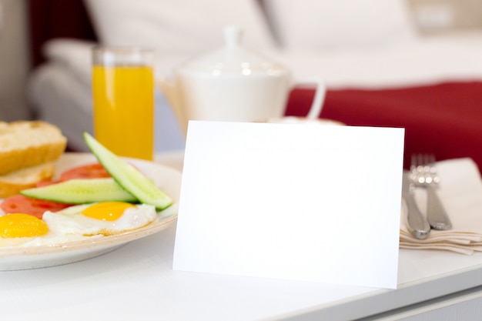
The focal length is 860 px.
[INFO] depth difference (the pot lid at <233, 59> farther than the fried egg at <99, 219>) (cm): 22.7
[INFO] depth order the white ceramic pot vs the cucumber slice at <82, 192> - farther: white ceramic pot
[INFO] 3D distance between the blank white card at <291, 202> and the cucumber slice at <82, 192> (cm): 18.2
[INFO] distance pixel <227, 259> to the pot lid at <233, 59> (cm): 31.0
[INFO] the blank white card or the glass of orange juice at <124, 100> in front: blank white card
